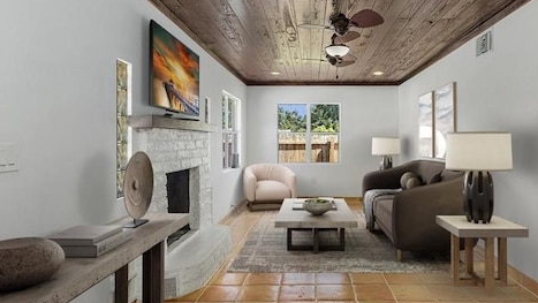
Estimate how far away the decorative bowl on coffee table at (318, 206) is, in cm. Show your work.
Opposite edges: (302, 206), (334, 206)
Actual span: about 35.1 cm
Span in pixels = 334 - 302 = 32 px
Focal length: about 390 px
Distance from the camera = focal length * actual span / span in pixels = 390 * 35.1 / 32 = 427.8 cm
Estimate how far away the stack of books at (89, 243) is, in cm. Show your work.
Opposite edges: (47, 237), (131, 235)
Actual span: about 38.2 cm
Span in pixels = sqrt((131 - 47)^2 + (237 - 235)^2) = 84 px
Distance from the camera = focal length * actual span / span in pixels = 390 * 38.2 / 84 = 177.4 cm
